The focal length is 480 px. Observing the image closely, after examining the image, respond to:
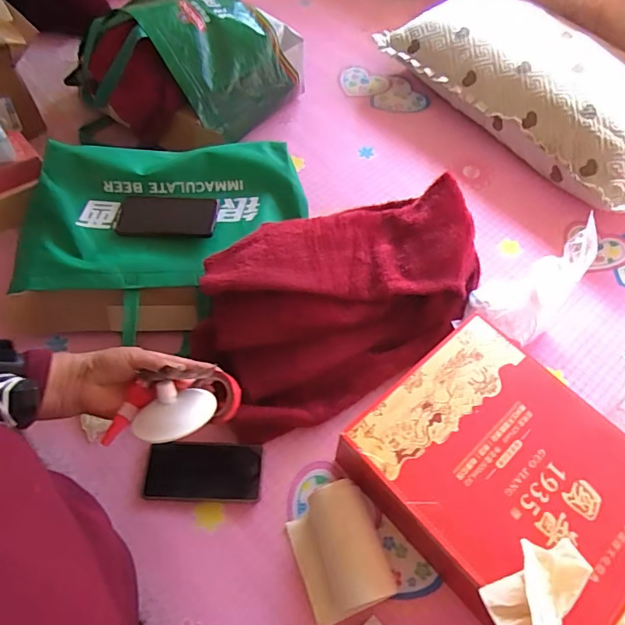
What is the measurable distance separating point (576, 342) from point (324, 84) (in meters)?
0.82

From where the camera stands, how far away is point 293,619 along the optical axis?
0.62 m

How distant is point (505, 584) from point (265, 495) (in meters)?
0.33

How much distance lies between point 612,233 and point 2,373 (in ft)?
3.37

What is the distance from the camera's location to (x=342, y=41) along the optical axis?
1214mm

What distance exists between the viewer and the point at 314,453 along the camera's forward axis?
0.72 meters

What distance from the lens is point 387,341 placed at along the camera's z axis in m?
0.76

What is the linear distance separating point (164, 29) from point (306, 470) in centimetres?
84.1

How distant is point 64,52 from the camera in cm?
119.4

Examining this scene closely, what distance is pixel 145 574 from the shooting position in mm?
640

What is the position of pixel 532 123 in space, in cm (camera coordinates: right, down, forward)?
(45.3, -38.9, 97.7)

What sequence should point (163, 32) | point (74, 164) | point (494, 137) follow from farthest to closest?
point (494, 137) → point (163, 32) → point (74, 164)

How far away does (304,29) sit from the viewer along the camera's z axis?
126.8 centimetres

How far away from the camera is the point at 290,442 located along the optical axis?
0.73m

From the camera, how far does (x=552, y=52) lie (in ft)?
3.25

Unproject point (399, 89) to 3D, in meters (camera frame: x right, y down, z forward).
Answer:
(0.212, -0.542, 1.165)

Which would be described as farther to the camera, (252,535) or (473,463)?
(252,535)

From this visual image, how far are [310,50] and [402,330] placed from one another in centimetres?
83.3

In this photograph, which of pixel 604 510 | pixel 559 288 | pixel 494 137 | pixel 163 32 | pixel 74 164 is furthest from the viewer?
pixel 494 137

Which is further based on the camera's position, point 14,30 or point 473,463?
point 14,30

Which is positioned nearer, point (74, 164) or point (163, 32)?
point (74, 164)

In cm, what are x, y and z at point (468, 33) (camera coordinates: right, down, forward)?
(34.6, -61.8, 105.4)

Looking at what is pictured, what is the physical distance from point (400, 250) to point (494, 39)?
0.61 m
